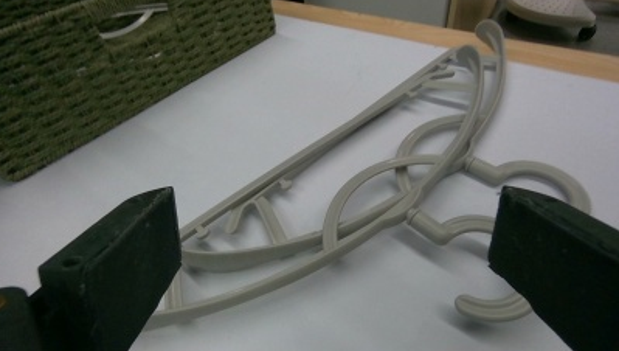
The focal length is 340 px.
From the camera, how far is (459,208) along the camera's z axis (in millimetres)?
245

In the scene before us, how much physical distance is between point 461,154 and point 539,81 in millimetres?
147

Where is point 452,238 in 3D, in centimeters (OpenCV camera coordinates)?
(8.9, 3.9, 21.2)

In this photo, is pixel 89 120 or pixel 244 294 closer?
pixel 244 294

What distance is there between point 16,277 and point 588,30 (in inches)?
80.28

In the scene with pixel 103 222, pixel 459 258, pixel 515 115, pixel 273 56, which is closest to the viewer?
pixel 103 222

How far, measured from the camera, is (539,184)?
251 millimetres

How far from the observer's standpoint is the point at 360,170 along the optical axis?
0.929ft

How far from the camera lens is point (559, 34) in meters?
1.544

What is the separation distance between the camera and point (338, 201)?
24.3 cm

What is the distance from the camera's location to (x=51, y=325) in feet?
0.185

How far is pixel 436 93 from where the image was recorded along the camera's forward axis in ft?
1.132

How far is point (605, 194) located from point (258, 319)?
0.251 metres

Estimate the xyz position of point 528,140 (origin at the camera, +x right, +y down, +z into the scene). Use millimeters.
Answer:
(183, -29, 284)

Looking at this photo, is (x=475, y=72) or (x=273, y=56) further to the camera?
(x=273, y=56)

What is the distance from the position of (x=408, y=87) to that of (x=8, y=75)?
1.215 ft

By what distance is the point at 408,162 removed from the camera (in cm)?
26.7
